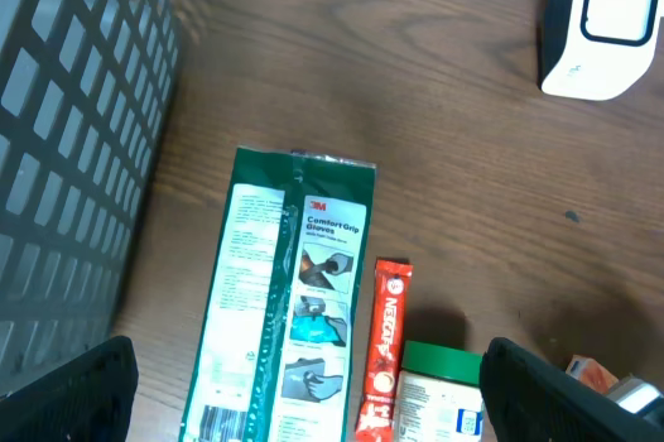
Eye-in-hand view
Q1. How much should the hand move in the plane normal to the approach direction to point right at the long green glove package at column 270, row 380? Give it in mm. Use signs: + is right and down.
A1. -29, 204

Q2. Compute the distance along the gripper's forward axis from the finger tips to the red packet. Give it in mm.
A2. 248

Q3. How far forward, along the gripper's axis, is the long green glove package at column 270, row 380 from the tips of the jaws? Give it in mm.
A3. 176

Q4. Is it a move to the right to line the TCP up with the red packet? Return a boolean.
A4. True

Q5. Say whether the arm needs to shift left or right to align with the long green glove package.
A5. left

